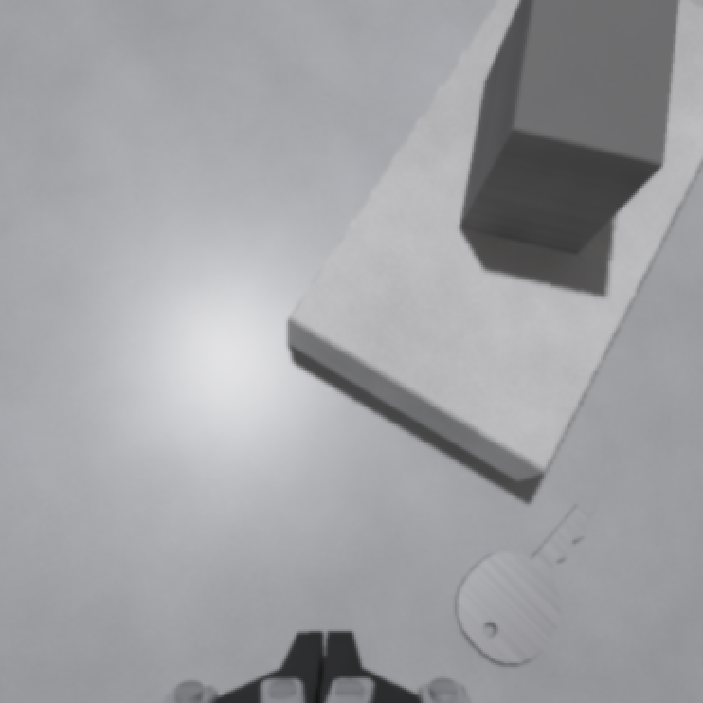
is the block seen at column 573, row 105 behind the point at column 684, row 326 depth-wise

no

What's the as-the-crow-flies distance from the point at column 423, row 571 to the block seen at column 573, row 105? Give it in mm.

~124 mm

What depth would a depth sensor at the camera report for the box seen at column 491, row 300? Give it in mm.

~200 mm

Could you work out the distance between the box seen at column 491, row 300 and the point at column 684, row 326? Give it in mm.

~73 mm

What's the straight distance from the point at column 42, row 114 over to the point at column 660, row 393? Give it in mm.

~204 mm

